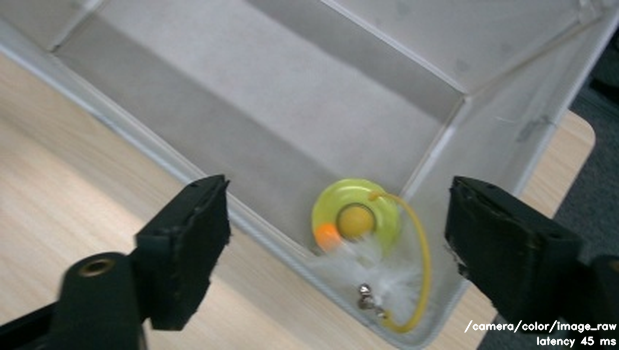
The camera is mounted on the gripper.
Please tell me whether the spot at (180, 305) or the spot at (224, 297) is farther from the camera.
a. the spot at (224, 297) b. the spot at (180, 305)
a
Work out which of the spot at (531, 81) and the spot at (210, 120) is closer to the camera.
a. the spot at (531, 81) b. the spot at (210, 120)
a
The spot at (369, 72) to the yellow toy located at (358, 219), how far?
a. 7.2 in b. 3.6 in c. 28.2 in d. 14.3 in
a
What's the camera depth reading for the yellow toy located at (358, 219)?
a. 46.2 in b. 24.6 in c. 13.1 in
c
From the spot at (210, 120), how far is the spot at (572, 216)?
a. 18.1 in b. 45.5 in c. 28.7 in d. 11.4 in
b
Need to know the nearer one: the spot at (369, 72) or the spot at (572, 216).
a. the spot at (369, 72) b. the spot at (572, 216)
a
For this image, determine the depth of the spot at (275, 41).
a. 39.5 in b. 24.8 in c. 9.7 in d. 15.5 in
d
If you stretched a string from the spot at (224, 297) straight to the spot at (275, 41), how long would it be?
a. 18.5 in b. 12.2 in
b
